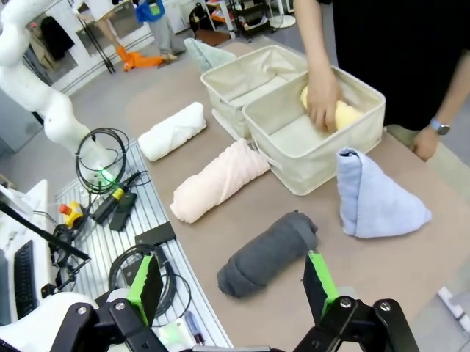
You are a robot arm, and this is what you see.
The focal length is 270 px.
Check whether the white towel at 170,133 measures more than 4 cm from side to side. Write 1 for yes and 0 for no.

1

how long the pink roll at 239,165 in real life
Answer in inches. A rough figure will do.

close to 9 in

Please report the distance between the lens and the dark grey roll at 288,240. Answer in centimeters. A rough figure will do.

46 cm.

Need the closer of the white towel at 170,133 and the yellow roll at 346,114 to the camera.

The yellow roll is in front.

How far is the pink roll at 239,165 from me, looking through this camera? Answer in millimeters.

I'd estimate 605 mm.

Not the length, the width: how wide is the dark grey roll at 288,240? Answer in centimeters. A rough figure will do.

The dark grey roll at 288,240: about 8 cm.

